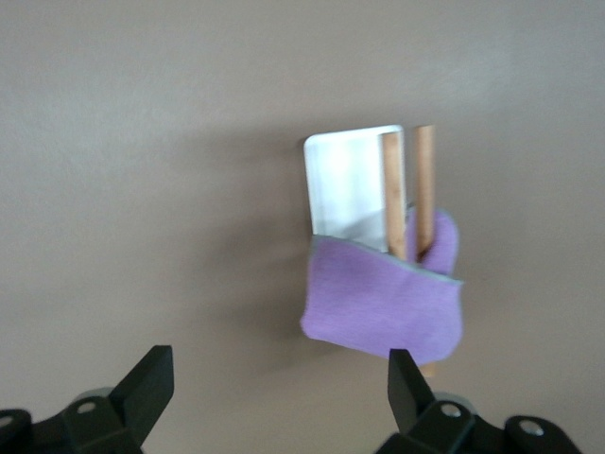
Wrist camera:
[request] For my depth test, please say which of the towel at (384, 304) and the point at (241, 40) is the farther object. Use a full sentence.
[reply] Looking at the towel at (384, 304) and the point at (241, 40), the one further back is the point at (241, 40).
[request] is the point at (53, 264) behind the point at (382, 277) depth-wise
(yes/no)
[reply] yes
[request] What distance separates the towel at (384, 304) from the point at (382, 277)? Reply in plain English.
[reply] Straight-line distance, the towel at (384, 304) to the point at (382, 277): 2.1 centimetres.
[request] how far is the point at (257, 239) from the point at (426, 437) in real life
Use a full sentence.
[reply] Measured in 3D, the distance from the point at (426, 437) to the point at (257, 239) is 31.5 centimetres.
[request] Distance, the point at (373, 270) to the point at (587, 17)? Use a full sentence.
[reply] In the real scene, the point at (373, 270) and the point at (587, 17) are separated by 39.8 centimetres, point to point.
